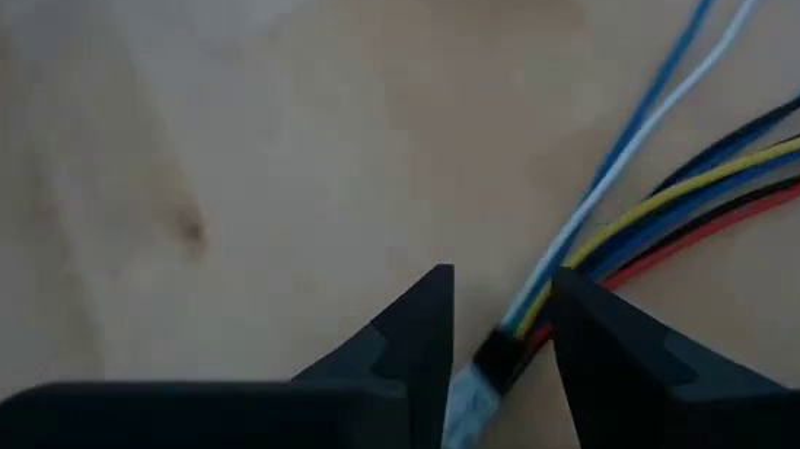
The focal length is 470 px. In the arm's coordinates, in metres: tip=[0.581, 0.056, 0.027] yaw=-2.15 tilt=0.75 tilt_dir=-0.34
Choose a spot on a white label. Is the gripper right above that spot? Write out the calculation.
White label: pixel (472, 407)
Going straight down, the gripper lands at: (508, 292)
Error right in the picture ≈ -0.009 m
Error up in the picture ≈ -0.026 m
Picture right, in the arm's axes = (cos(yaw), sin(yaw)) = (cos(-2.15), sin(-2.15)) = (-0.547, -0.837)
Picture up, in the arm's axes = (-sin(yaw), cos(yaw)) = (0.837, -0.547)
Move = error right · picture right + error up · picture up = -0.009 · (-0.547, -0.837) + (-0.026) · (0.837, -0.547) = (-0.017, 0.022) m
Target = tip + move = (0.581, 0.056) + (-0.017, 0.022) = (0.564, 0.078) m
Distance to move = √((-0.017)² + 0.022²) = 0.028 m
Lined up (within 0.02 m)? 0.028 ≥ 0.02, so no
